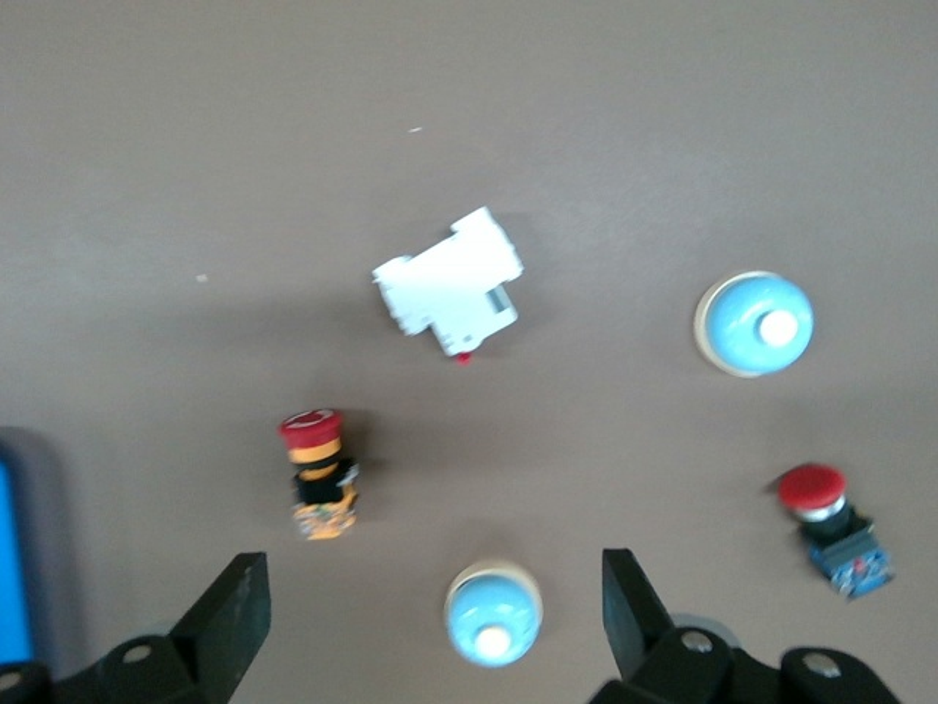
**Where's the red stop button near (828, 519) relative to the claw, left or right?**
From what I can see, right.

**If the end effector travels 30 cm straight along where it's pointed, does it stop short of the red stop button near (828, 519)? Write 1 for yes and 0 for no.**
0

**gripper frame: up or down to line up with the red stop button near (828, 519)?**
It's down.

